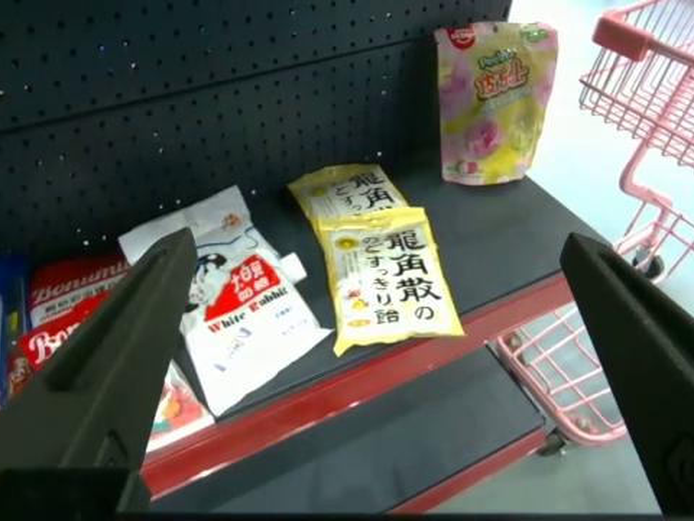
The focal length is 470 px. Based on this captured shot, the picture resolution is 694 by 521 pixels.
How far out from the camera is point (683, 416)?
80 mm

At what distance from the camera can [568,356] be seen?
1.07m

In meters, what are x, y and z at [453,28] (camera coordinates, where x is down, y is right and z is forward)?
(-0.292, 0.135, 0.600)

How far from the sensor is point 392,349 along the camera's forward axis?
1.548 feet

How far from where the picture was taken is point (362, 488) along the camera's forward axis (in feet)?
2.46

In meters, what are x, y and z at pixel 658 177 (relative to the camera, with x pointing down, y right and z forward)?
(-0.287, 1.081, 1.635)

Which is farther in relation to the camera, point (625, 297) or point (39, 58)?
point (39, 58)

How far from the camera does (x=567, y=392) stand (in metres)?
0.99

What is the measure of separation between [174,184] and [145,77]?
12.9 cm

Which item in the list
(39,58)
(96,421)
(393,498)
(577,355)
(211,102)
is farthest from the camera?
(577,355)

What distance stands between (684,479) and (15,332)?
54.8 cm

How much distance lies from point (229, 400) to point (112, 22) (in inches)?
14.23

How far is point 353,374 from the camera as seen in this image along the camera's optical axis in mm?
460

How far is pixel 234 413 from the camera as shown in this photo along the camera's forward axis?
1.394ft

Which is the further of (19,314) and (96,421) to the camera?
(19,314)

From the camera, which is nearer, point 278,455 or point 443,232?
point 443,232

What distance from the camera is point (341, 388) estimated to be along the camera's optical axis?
46.1 cm

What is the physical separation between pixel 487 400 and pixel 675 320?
2.666 feet

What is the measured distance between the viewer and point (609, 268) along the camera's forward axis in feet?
0.36

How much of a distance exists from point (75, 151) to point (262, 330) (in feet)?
0.89

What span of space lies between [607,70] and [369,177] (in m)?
0.32

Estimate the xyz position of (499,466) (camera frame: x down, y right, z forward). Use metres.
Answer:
(0.364, 0.269, 0.824)

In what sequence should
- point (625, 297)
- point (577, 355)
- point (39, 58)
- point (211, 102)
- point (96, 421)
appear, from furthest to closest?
point (577, 355), point (211, 102), point (39, 58), point (625, 297), point (96, 421)
